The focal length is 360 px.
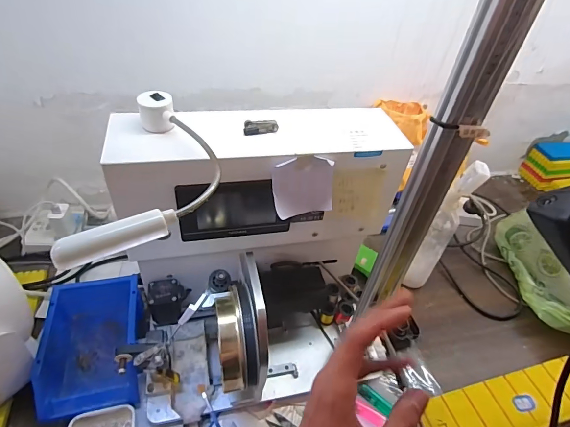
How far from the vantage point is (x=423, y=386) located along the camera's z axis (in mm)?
572

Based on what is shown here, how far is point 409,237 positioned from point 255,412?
13.29 inches

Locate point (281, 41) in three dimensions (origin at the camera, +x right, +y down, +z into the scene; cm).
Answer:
(-0.6, -31.6, 66.6)

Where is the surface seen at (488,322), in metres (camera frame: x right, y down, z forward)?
(0.371, 0.200, 0.660)

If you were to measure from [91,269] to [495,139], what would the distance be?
1.045 metres

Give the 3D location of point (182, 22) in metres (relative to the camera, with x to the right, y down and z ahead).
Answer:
(-0.171, -0.321, 0.607)

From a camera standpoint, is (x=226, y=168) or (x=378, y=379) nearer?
(x=226, y=168)

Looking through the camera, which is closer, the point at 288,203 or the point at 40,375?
the point at 288,203

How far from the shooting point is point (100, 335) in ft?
1.894

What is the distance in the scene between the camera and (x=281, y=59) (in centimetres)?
68.3

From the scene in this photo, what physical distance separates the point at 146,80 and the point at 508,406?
2.598ft

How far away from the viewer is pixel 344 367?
251 millimetres

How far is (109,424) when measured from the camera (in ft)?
1.603

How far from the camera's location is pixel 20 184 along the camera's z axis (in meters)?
0.711

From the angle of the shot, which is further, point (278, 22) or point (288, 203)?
point (278, 22)

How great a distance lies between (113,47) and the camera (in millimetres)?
609

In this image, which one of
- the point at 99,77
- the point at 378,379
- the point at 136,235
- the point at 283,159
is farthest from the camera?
the point at 99,77

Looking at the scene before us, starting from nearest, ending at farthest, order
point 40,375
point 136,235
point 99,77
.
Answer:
point 136,235
point 40,375
point 99,77

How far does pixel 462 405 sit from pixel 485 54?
496 millimetres

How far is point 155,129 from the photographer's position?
0.401 metres

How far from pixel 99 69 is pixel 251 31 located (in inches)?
10.72

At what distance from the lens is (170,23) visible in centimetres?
60.3

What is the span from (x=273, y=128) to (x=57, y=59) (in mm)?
433
